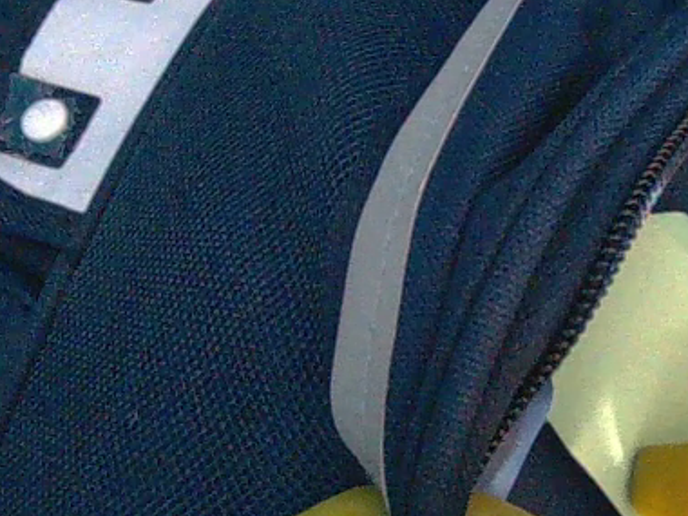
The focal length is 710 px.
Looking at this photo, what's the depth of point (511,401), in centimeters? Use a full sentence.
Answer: The estimated depth of point (511,401) from the camera is 8.0cm.
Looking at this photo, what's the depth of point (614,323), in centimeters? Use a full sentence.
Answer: The estimated depth of point (614,323) from the camera is 16.6cm.
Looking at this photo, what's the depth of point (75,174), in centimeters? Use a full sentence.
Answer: The estimated depth of point (75,174) from the camera is 21.2cm.
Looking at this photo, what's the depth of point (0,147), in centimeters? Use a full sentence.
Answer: The estimated depth of point (0,147) from the camera is 21.8cm.
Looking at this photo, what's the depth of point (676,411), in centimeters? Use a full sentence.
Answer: The estimated depth of point (676,411) from the camera is 15.7cm.
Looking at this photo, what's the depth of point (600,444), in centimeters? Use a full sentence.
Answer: The estimated depth of point (600,444) from the camera is 16.2cm.
